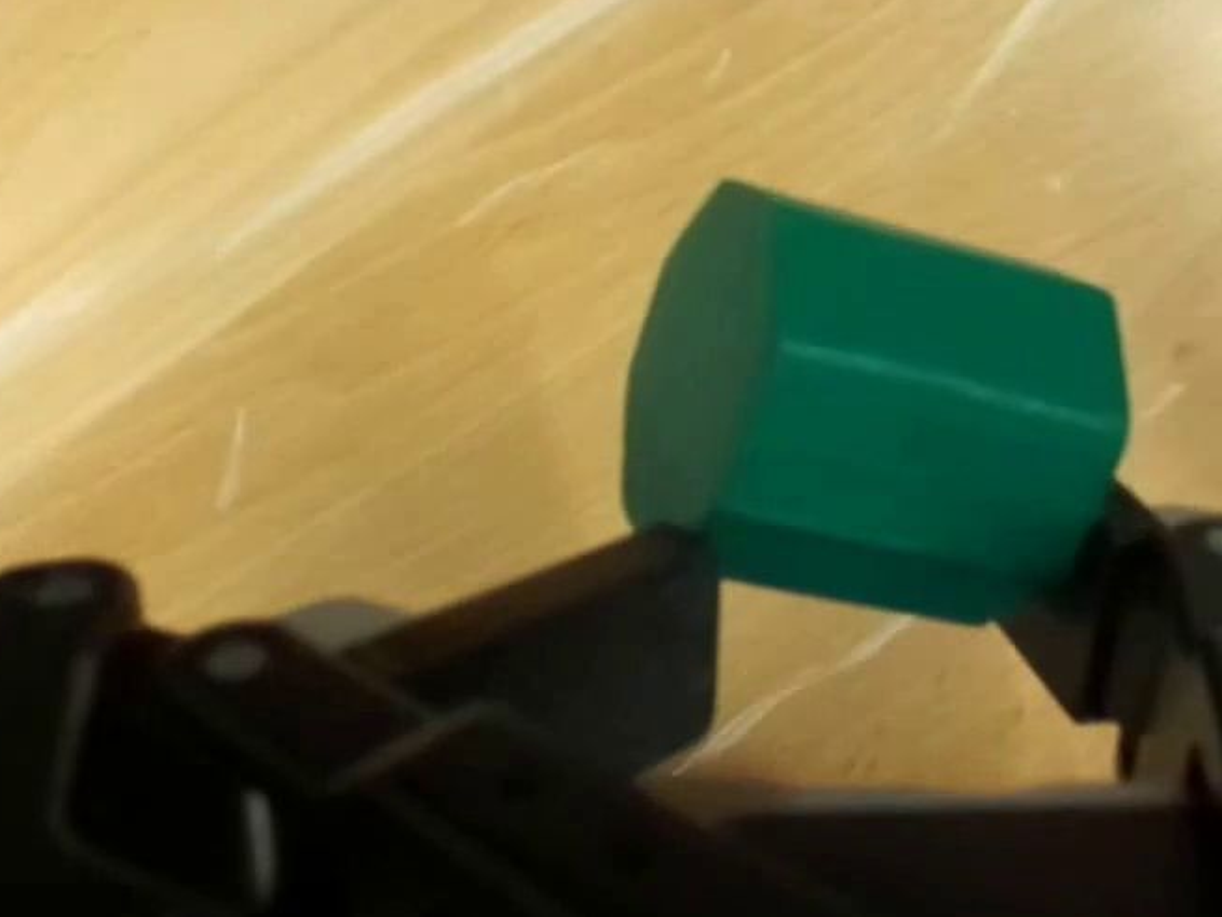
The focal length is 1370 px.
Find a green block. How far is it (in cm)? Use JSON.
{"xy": [874, 427], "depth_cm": 13.3}
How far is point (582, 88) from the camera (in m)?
0.222
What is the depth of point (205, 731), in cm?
9.8
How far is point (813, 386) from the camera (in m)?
0.131
